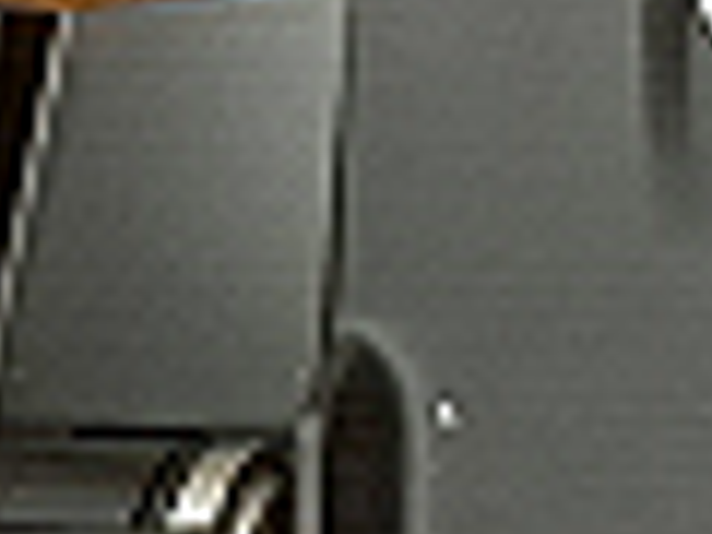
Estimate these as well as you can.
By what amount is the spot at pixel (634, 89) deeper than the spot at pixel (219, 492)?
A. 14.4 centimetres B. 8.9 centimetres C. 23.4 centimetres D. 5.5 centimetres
B. 8.9 centimetres
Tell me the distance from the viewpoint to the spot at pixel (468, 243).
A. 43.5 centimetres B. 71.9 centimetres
A. 43.5 centimetres
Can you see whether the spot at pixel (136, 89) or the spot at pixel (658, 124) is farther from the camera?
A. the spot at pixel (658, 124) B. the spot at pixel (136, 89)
B. the spot at pixel (136, 89)
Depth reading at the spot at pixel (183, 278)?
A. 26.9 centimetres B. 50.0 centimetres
B. 50.0 centimetres
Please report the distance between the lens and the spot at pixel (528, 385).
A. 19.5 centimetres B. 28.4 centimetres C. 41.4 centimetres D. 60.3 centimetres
C. 41.4 centimetres
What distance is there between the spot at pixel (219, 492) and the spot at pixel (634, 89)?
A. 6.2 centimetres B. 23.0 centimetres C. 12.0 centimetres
B. 23.0 centimetres
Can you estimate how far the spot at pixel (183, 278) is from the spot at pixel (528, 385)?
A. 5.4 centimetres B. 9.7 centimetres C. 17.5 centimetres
C. 17.5 centimetres
